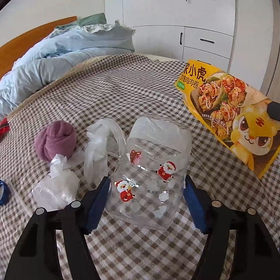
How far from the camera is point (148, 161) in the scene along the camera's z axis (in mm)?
107

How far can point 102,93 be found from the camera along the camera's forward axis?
340mm

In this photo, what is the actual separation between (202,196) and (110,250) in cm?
11.4

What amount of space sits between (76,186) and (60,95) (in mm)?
358

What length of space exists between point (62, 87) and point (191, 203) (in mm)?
525

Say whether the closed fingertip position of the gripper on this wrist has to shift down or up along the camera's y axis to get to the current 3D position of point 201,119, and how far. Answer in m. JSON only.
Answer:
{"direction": "up", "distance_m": 0.066}

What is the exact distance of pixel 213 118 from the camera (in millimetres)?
138

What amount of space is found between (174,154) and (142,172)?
0.032 meters

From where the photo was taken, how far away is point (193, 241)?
102 millimetres

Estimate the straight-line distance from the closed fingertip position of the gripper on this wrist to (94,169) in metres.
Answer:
0.090

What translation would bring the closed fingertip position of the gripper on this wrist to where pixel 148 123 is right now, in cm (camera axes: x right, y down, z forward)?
(0.3, -5.6, 0.1)

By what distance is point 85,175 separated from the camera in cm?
17.7

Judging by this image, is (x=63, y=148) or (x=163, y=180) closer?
(x=163, y=180)

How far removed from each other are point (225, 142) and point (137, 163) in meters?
0.101

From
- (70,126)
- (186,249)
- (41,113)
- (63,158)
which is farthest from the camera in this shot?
(41,113)

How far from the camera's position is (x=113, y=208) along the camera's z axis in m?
0.096

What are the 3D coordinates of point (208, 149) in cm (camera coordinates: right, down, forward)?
(11.2, 1.5, 19.8)

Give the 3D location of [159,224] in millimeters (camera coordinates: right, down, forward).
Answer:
(15, 67, 90)

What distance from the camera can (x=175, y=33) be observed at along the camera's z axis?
2.864 feet

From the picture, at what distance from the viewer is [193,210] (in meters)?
0.079

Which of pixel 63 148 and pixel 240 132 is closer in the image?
pixel 240 132

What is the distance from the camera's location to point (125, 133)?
0.231m

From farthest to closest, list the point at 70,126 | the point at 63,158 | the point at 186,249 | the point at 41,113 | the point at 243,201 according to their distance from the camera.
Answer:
the point at 41,113, the point at 70,126, the point at 63,158, the point at 243,201, the point at 186,249

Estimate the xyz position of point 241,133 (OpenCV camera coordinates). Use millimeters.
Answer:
(106, -8, 110)

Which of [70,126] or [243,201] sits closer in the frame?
[243,201]

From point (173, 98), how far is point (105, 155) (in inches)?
8.35

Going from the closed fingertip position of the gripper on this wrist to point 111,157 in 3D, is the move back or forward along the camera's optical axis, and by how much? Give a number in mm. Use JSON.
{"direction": "forward", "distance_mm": 71}
